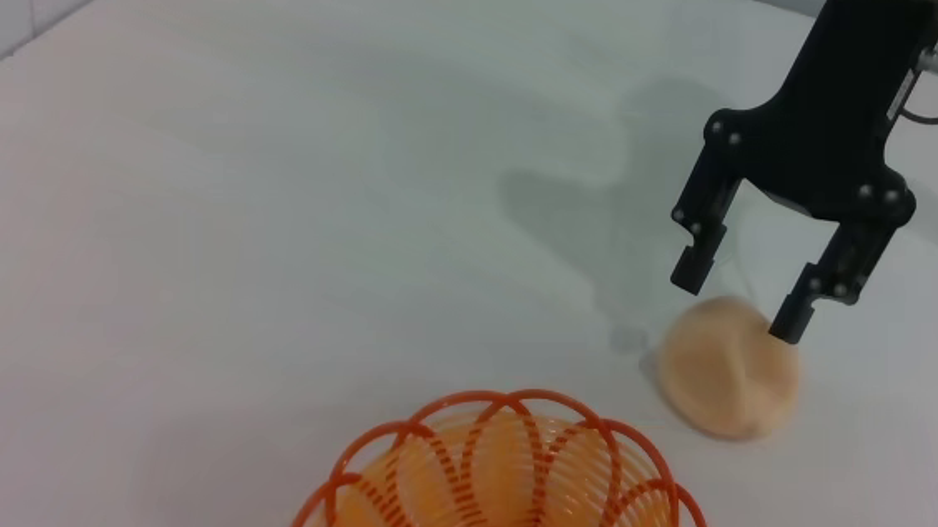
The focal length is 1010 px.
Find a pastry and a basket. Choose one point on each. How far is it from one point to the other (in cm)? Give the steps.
Pastry: at (727, 373), depth ≈ 43.9 cm
Basket: at (501, 507), depth ≈ 37.0 cm
Gap in the image plane ≈ 10.3 cm
Depth gap = 43.9 − 37.0 = 6.9 cm
Total distance = √(gap in the image plane² + depth gap²) = √(10.3² + 6.9²) = 12.4 cm
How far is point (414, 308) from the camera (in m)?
0.459
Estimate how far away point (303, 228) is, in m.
0.484
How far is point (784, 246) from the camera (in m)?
0.566
